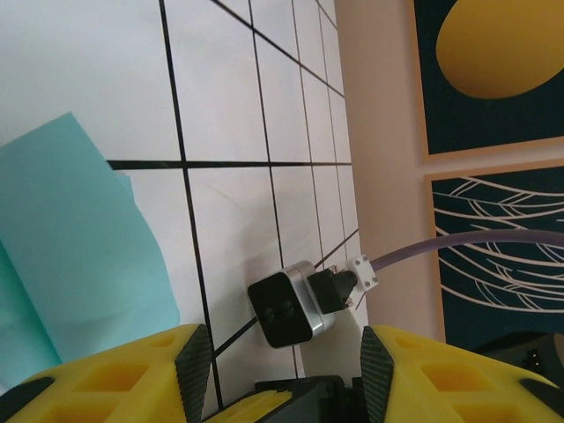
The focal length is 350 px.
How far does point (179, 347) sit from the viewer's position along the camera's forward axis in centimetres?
7.6

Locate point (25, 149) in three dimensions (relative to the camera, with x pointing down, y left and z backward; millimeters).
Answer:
(-20, 78, -106)

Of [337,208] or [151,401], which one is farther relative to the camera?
[337,208]

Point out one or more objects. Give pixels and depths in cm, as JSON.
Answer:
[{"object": "paper", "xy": [75, 247], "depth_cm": 11.8}]

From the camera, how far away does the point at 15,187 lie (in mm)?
102

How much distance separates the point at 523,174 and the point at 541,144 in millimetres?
47

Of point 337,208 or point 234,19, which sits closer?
point 234,19

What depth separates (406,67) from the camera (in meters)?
0.54

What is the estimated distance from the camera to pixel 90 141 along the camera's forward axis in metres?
0.13

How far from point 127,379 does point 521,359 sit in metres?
0.19

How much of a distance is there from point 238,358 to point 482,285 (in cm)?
49.0

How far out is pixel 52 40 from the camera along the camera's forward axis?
116 mm

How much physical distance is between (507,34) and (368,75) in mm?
196

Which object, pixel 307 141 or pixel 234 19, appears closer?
pixel 234 19

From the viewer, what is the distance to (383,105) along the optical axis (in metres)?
0.56

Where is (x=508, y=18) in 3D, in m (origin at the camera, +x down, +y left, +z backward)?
(-0.277, -0.323, -0.490)

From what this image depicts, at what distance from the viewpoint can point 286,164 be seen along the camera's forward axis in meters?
0.30

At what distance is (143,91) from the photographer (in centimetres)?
15.2
